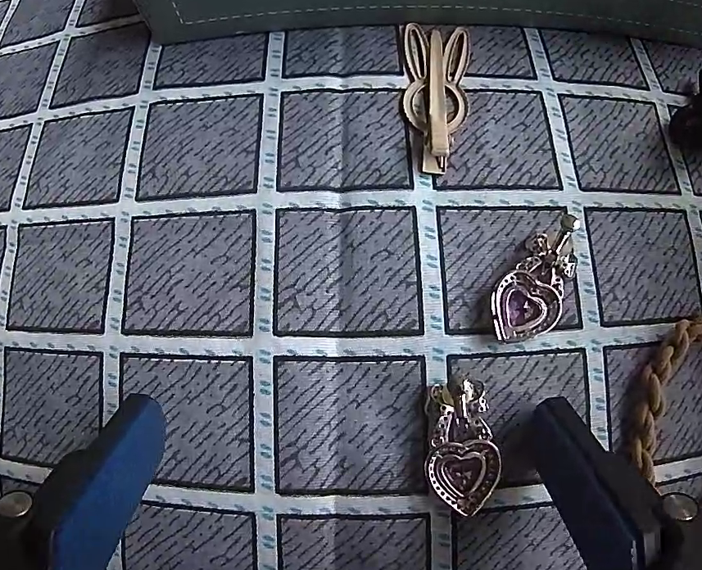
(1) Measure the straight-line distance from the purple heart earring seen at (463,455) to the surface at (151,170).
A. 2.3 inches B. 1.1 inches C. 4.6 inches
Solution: C
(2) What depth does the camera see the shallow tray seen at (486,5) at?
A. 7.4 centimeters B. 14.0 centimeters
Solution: B
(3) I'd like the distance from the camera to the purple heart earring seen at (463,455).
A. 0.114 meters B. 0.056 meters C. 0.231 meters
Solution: A
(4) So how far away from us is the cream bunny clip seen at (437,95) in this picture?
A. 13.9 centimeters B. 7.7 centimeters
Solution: A
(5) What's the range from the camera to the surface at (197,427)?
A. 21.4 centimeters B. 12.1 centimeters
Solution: B
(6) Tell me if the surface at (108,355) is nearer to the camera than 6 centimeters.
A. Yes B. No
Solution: B
